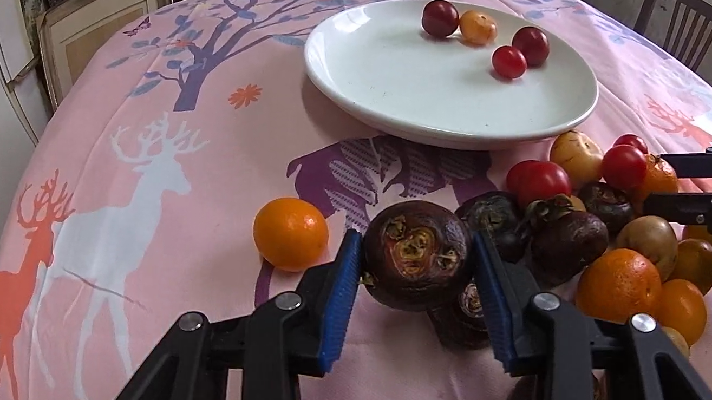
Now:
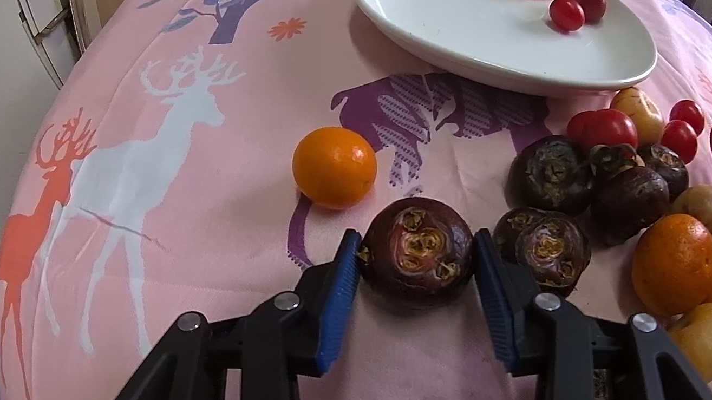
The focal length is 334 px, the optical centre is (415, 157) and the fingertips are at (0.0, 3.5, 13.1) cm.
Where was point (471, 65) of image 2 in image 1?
[414, 130]
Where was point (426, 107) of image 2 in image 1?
[374, 170]
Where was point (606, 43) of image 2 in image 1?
[549, 86]
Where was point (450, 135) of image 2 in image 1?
[396, 195]
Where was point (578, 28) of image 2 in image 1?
[521, 74]
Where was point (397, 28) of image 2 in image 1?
[343, 97]
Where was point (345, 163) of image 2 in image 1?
[298, 231]
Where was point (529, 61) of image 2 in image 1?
[470, 118]
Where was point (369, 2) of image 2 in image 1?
[317, 72]
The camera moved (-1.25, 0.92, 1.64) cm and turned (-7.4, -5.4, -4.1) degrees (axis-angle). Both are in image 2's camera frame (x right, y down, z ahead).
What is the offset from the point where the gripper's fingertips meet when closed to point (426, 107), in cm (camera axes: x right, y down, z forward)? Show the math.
Match in image 1: (374, 170)
Lens distortion: small
With the camera's turn undone = (374, 170) rotated by (7.4, 5.4, 4.1) degrees = (406, 125)
Parallax in x = 406 - 426 = -20 px
Pixels from centre = 406 - 415 = -9 px
Depth = (focal length · move right - pixels from centre · move ahead) / parallax = (334 · (-1.25) - (-9) · 1.64) / (-20) = (-417.5 - (-14.76)) / (-20) = -402.74 / (-20) = 20.1 cm
Right of the camera = (x - centre x) · depth / focal length = (426 - 415) · 20.1 / 334 = 0.7 cm
Down from the camera = (y - centre y) · depth / focal length = (107 - 157) · 20.1 / 334 = -3.0 cm
From the fingertips = (right, down, depth) - fingertips = (0.7, -3.0, 20.1) - (0.0, 3.5, 13.1) = (0.7, -6.5, 7.0) cm
Would closing now pinch that exact spot? no
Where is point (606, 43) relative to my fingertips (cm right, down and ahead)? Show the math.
Match in image 1: (549, 86)
Lens distortion: too large to triangulate
Depth by eye ≈ 25.0 cm
Right of the camera ≈ 17.0 cm
Down from the camera ≈ -10.1 cm
From the fingertips = (right, down, depth) - fingertips = (17.0, -10.1, 25.0) - (0.0, 3.5, 13.1) = (17.0, -13.6, 11.9) cm
Would closing now pinch that exact spot? no
